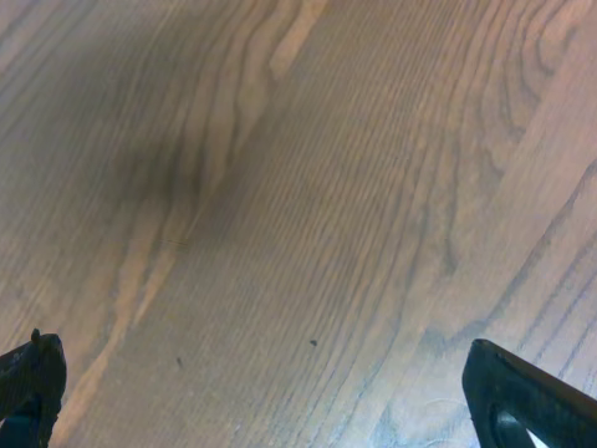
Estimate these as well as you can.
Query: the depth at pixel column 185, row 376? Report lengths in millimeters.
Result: The depth is 285 mm.
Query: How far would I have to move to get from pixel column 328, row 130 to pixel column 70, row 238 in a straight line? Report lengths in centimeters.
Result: It's about 22.4 cm.
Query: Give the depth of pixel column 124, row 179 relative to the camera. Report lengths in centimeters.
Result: Looks like 31.7 cm.
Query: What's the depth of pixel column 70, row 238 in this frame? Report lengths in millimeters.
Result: It's about 310 mm away.
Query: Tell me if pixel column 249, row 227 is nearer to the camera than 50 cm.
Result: Yes
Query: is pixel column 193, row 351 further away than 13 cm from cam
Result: Yes
